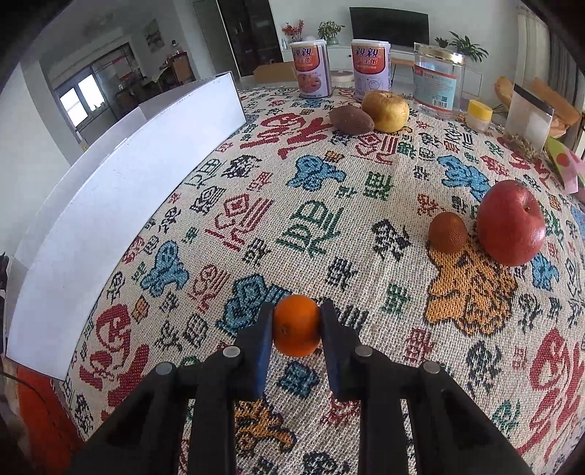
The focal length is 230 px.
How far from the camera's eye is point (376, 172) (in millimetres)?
204

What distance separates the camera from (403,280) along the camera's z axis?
141 millimetres

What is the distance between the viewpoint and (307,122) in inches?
11.36

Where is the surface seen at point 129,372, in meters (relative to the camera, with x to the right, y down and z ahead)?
(-0.140, 0.102, 0.131)

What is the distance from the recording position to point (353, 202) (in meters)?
0.187

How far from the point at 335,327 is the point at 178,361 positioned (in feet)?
0.394

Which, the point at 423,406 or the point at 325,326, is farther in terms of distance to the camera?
the point at 325,326

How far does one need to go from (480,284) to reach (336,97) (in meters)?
0.380

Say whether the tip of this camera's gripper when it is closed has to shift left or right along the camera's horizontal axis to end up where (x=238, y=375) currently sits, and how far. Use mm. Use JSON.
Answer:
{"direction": "left", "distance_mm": 21}

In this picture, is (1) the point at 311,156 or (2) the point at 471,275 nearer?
(2) the point at 471,275

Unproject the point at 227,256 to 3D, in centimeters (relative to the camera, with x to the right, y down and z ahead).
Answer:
(-5.6, 0.4, 17.8)

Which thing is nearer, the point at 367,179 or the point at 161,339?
the point at 161,339

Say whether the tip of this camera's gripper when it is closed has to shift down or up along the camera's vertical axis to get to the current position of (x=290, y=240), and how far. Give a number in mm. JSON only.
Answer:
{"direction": "up", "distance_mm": 45}

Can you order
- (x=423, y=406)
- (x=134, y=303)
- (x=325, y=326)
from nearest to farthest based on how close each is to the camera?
(x=423, y=406)
(x=325, y=326)
(x=134, y=303)

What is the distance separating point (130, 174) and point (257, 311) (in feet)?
0.665

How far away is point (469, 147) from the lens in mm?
215

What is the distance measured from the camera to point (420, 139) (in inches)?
9.04

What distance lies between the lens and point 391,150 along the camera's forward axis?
0.728 ft

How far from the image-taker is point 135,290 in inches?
6.92

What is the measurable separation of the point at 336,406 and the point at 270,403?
0.040 meters

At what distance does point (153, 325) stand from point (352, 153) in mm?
259

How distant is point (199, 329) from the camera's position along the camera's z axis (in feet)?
0.481

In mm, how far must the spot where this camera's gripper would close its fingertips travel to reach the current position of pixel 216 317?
62

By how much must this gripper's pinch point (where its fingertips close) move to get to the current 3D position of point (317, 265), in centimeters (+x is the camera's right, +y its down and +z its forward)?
(1.4, -2.7, 3.1)

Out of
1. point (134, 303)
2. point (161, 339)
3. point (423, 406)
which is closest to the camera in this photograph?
point (423, 406)

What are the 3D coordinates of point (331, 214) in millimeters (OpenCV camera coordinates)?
(29, -31, 184)

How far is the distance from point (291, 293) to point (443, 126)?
0.329 metres
